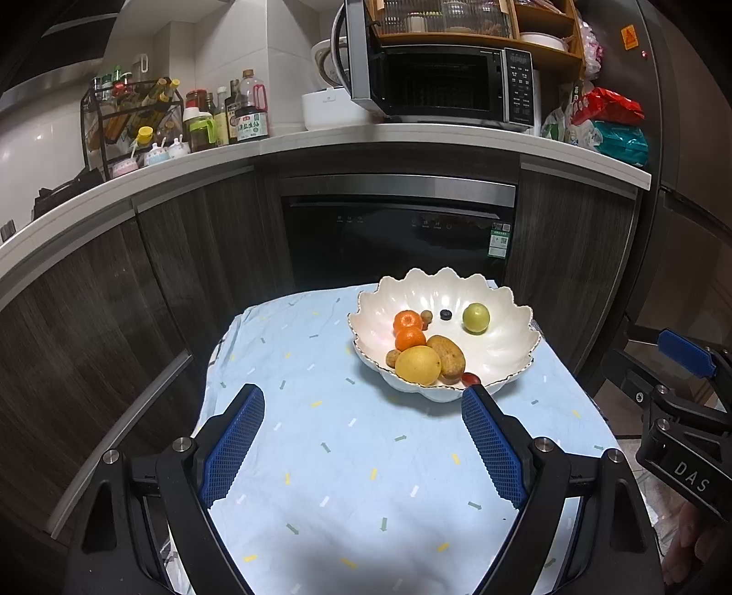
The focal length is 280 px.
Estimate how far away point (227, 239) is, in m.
0.603
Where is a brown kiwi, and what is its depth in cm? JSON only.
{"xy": [446, 354], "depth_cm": 36.7}
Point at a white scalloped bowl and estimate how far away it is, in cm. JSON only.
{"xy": [503, 352], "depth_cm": 39.2}
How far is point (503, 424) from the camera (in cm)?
8.0
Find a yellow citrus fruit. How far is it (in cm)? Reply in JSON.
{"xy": [417, 365], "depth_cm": 33.5}
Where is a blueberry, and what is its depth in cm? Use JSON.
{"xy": [445, 314], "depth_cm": 47.9}
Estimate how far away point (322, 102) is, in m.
0.708
